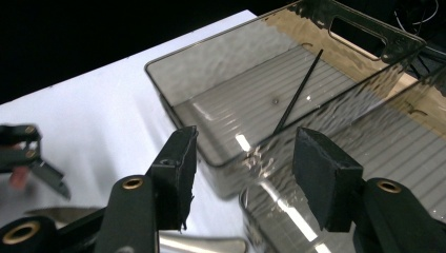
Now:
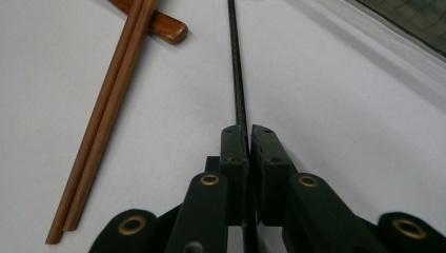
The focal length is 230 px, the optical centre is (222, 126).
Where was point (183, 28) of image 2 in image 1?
out of view
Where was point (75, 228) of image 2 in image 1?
out of view
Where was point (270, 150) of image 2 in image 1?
on the gripper
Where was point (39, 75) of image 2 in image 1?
out of view
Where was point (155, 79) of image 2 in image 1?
out of view
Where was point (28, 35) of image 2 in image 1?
out of view
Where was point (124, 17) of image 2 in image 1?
out of view
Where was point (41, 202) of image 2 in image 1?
out of view
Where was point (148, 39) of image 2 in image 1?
out of view
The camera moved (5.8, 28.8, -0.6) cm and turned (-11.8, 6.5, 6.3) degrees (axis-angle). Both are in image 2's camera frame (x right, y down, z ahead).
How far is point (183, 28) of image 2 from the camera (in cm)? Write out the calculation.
Same point in image 1: out of view, so can't triangulate
Estimated depth ≈ 14.0 cm
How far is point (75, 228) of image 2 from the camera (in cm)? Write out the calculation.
Same point in image 1: out of view, so can't triangulate
Estimated depth ≈ 10.0 cm
